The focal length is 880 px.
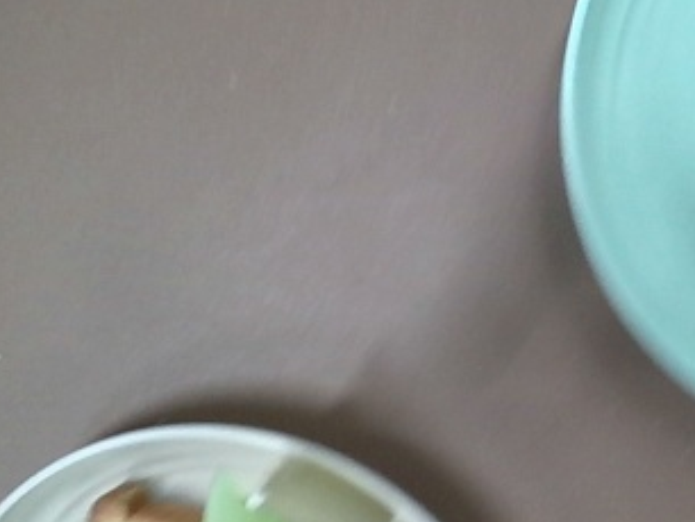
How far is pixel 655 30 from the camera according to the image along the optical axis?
0.246 meters

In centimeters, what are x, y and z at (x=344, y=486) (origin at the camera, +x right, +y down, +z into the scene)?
(-0.1, 7.2, 28.1)

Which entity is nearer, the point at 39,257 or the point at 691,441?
the point at 691,441

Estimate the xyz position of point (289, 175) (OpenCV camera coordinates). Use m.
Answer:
(-0.018, -0.027, 0.289)

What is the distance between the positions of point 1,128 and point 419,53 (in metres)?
0.144

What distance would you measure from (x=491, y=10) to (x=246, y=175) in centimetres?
9.4

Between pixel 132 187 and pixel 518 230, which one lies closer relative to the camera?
pixel 518 230

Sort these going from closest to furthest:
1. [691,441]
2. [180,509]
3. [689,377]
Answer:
[689,377]
[691,441]
[180,509]

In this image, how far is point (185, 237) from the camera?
0.301 metres

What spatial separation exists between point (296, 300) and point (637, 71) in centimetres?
12.9

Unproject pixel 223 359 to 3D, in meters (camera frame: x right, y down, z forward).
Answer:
(-0.041, 0.033, 0.303)

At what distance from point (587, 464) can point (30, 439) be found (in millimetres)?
194

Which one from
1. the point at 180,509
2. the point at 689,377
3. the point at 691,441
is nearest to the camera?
the point at 689,377

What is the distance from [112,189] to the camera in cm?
30.5

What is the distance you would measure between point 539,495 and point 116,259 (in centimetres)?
16.1

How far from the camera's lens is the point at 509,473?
28.2cm

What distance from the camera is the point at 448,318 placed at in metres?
0.281

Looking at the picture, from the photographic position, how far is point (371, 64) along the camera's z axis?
278 millimetres

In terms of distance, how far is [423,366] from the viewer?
285 millimetres

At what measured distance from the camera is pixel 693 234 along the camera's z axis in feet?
0.817

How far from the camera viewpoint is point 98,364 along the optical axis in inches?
12.38

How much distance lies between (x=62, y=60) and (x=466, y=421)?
0.581ft
